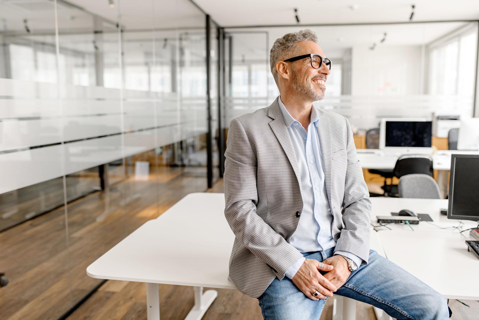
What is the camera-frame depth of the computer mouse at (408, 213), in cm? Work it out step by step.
Edges: (398, 213), (417, 214)
True size parallel to the image plane ≈ 11.0 cm
Size in the image = sqrt((417 - 398)^2 + (214 - 213)^2) = 19 px
Focal length ≈ 380 px
Distance = focal length * true size / size in the image = 380 * 11.0 / 19 = 220.0 cm
